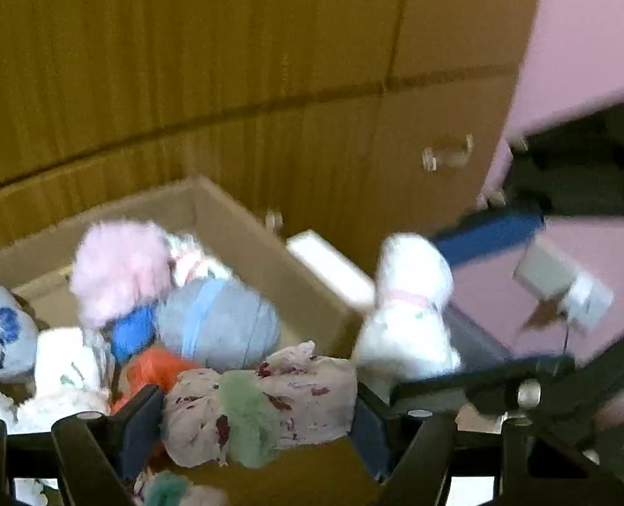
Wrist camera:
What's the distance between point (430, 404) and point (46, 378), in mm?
Approximately 159 millimetres
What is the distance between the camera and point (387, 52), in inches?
Approximately 13.9 inches
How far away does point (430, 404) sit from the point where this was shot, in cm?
Approximately 11.7 centimetres
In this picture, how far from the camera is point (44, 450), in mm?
Approximately 85 millimetres
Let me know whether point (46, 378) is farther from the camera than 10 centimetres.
Yes
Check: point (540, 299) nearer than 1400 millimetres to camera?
Yes
